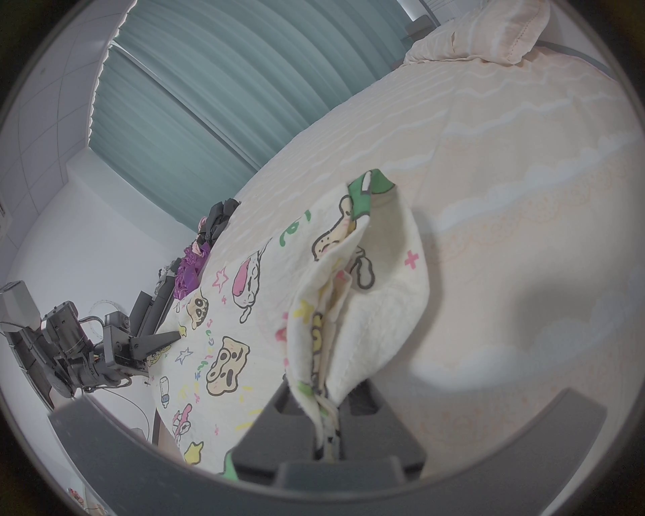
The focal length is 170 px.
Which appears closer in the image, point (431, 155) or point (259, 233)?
point (431, 155)

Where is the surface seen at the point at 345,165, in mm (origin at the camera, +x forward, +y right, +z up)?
(201, 29, 116)

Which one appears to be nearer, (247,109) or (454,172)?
(454,172)

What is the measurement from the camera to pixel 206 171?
4.960 feet

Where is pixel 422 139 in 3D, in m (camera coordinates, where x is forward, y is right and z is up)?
(0.128, 0.093, 0.110)

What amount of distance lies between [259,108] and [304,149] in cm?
111.9

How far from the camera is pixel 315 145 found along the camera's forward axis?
0.407 metres

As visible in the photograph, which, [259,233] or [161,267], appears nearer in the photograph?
[259,233]

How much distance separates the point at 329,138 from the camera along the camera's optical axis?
0.351m

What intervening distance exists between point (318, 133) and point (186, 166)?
71.25 inches

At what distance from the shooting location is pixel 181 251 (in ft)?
6.568

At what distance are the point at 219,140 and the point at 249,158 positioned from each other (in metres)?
0.333

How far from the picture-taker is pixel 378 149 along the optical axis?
6.70 inches

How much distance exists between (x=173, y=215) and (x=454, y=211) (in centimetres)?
296.6

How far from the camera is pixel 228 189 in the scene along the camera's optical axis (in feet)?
5.554

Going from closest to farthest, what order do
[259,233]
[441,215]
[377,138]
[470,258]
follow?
[470,258] → [441,215] → [377,138] → [259,233]

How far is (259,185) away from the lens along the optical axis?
0.649 m

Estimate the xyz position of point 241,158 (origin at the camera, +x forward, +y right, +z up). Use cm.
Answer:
(140.4, -75.5, 92.9)

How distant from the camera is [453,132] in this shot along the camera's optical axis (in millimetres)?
105

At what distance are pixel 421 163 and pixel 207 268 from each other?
54.4 cm

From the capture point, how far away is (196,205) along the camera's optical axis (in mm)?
1869

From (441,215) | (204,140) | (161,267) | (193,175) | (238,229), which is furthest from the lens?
(161,267)

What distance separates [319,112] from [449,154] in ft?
4.698
